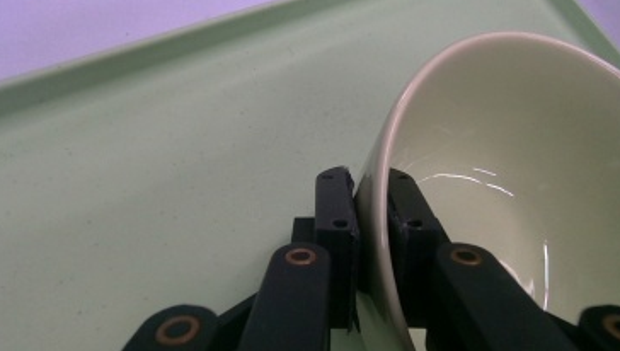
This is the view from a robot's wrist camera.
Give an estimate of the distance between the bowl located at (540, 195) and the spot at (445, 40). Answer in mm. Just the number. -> 95
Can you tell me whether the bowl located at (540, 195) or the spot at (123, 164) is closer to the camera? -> spot at (123, 164)
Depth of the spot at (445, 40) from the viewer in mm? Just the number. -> 196
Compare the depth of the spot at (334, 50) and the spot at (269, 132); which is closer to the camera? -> spot at (269, 132)
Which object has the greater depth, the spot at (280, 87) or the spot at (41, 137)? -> spot at (280, 87)
